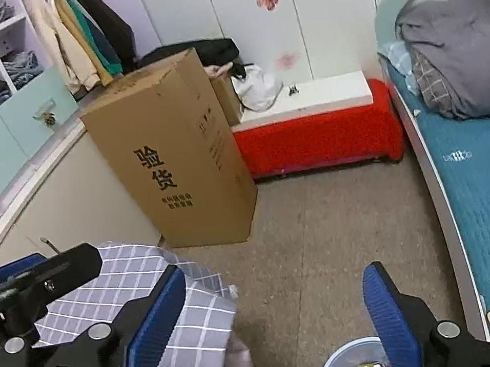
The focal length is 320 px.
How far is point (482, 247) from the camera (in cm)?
61.9
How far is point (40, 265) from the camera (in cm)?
10.7
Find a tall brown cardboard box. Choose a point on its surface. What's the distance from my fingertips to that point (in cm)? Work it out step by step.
Where the fingertips would meet: at (277, 273), depth ≈ 12.9 cm
Tall brown cardboard box: at (160, 128), depth ≈ 107.1 cm
Ahead = object depth - fingertip depth = 107.1 - 12.9 = 94.2 cm
Right of the fingertips ≈ -41.2 cm
Down from the fingertips ≈ -24.4 cm
Straight-line distance = √(ahead² + right² + down²) = √(94.2² + (-41.2)² + (-24.4)²) = 105.7 cm
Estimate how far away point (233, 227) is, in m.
1.40
